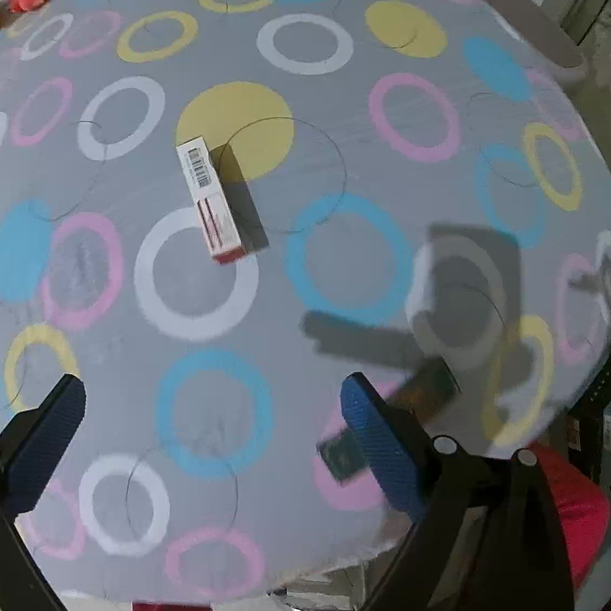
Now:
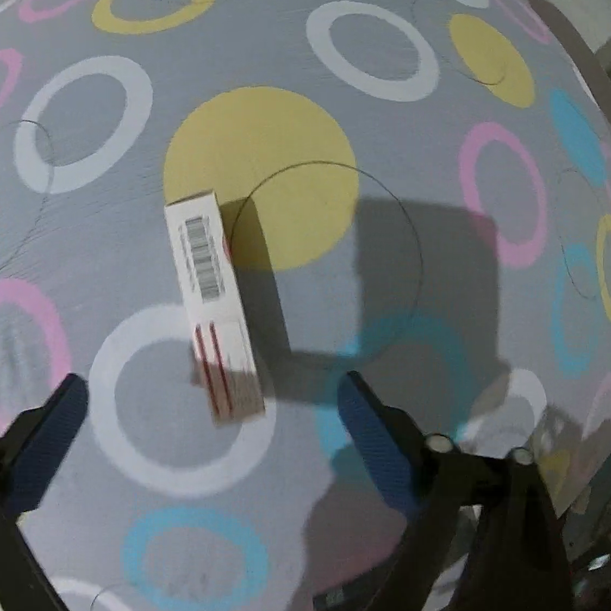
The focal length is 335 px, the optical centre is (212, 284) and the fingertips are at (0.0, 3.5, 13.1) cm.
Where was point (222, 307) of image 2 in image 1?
[211, 188]
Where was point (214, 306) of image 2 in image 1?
[206, 189]
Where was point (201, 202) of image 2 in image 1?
[196, 141]
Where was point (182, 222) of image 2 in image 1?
[186, 152]
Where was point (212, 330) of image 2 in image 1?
[206, 202]
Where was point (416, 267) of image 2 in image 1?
[341, 169]
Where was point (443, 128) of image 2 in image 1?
[356, 84]
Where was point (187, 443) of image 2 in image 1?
[202, 293]
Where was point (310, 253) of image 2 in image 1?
[267, 167]
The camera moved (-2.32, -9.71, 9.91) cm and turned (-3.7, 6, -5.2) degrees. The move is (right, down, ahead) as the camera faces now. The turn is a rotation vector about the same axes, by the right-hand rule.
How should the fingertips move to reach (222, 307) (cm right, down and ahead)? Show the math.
Same point in image 1: (211, 188)
Lens distortion: small
Without the rotation = (211, 188) rotated by (3.7, -6, 5.2) degrees = (185, 162)
Parallax in y = 162 − 307 = -145 px
Pixels from centre = 162 − 284 = -122 px
Depth = (focal length × move down − pixels from centre × move ahead) ÷ parallax = (335 × (-9.71) − (-122) × 9.91) ÷ (-145) = (-3252.85 − (-1209.02)) ÷ (-145) = -2043.83 ÷ (-145) = 14.1 cm
Right of the camera = (x − centre x) × depth ÷ focal length = (222 − 212) × 14.1 ÷ 335 = 0.4 cm
Down from the camera = (y − centre y) × depth ÷ focal length = (307 − 284) × 14.1 ÷ 335 = 1.0 cm
Offset = (right, down, depth) − fingertips = (0.4, 1.0, 14.1) − (0.0, 3.5, 13.1) = (0.4, -2.5, 1.0) cm
Would the fingertips close on that exact spot? no
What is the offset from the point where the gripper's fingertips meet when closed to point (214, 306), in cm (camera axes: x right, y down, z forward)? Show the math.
Same point in image 1: (206, 189)
Lens distortion: small
Without the rotation = (206, 189) rotated by (3.7, -6, 5.2) degrees = (180, 163)
Parallax in y = 163 − 306 = -143 px
Pixels from centre = 163 − 284 = -121 px
Depth = (focal length × move down − pixels from centre × move ahead) ÷ parallax = (335 × (-9.71) − (-121) × 9.91) ÷ (-143) = (-3252.85 − (-1199.11)) ÷ (-143) = -2053.74 ÷ (-143) = 14.4 cm
Right of the camera = (x − centre x) × depth ÷ focal length = (214 − 212) × 14.4 ÷ 335 = 0.1 cm
Down from the camera = (y − centre y) × depth ÷ focal length = (306 − 284) × 14.4 ÷ 335 = 0.9 cm
Offset = (right, down, depth) − fingertips = (0.1, 0.9, 14.4) − (0.0, 3.5, 13.1) = (0.1, -2.6, 1.3) cm
Would the fingertips close on that exact spot? no
